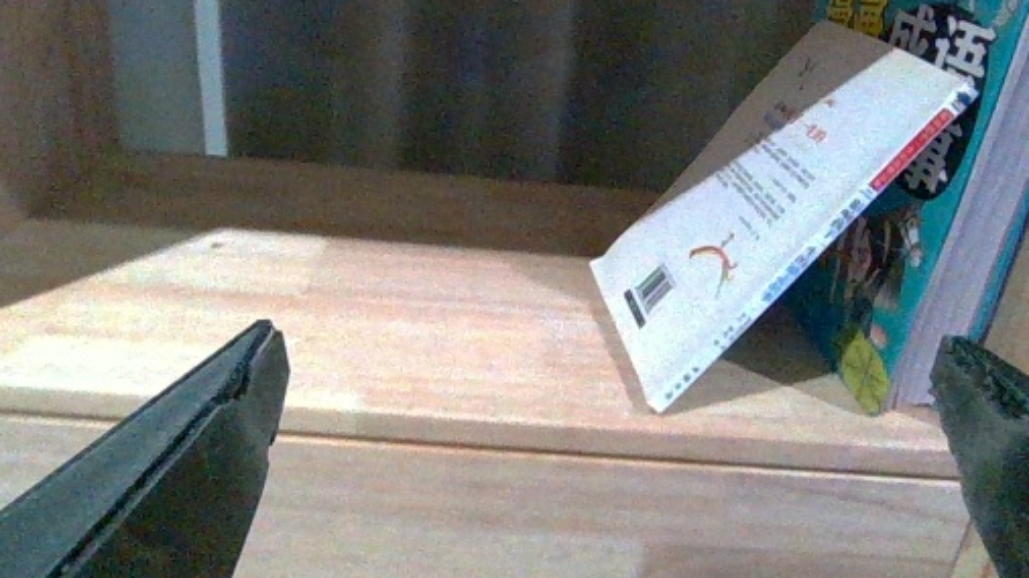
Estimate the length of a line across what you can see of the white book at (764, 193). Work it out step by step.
Actual size ≈ 20.4 cm
Edges: (623, 338), (904, 52)
Apparent size = √((904 - 623)² + (338 - 52)²) = 401 px
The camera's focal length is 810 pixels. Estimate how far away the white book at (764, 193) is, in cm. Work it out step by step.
Distance from the camera = focal length × actual size / apparent size = 810 × 20.4 / 401 = 41.2 cm
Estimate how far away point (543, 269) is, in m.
0.529
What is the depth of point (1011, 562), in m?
0.087
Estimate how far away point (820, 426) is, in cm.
39.9
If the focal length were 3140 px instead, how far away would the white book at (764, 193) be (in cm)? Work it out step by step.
Distance from the camera = focal length × actual size / apparent size = 3140 × 20.4 / 401 = 159.7 cm
